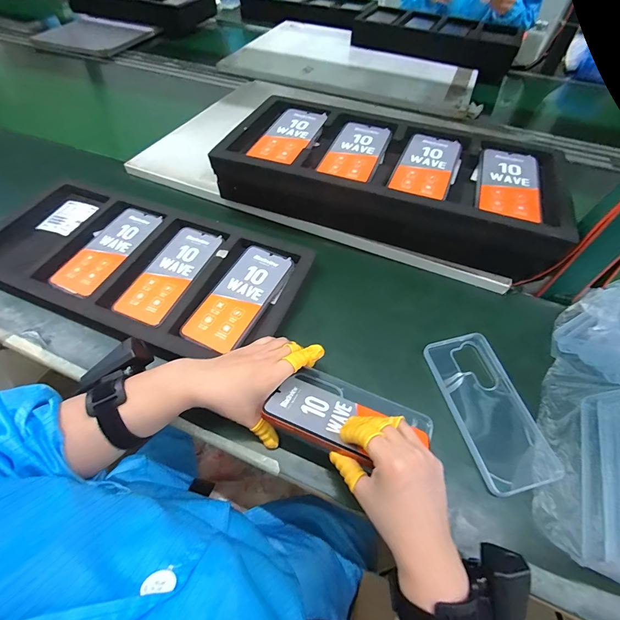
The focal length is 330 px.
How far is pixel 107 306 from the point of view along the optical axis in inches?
17.11

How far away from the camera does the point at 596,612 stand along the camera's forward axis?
27.5cm

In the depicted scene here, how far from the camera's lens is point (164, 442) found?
23.07 inches

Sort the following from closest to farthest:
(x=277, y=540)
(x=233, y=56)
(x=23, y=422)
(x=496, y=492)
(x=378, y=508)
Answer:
(x=378, y=508) → (x=23, y=422) → (x=496, y=492) → (x=277, y=540) → (x=233, y=56)

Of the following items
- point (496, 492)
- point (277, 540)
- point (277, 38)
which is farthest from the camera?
point (277, 38)

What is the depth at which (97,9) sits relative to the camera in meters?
1.144

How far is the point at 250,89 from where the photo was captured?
2.636 feet

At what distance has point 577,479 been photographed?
339 millimetres

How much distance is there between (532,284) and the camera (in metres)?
0.469

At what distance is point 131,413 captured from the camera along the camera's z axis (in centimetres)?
30.2

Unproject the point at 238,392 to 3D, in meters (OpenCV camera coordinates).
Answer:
(-0.071, 0.082, 0.326)

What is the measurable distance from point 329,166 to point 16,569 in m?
0.489

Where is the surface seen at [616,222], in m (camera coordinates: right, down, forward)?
(0.336, -0.095, 0.359)

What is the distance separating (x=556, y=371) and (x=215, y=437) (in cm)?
41.1

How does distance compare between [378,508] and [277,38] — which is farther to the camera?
[277,38]

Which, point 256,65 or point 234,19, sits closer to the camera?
point 256,65

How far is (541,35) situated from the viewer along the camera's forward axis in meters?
0.969

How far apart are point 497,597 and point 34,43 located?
63.39 inches

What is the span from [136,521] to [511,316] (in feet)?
1.555

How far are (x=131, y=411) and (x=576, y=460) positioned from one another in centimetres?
45.6

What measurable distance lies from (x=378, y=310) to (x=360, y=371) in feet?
0.335

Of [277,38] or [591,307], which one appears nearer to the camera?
[591,307]

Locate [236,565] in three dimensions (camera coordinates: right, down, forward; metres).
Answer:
(-0.051, 0.178, 0.229)
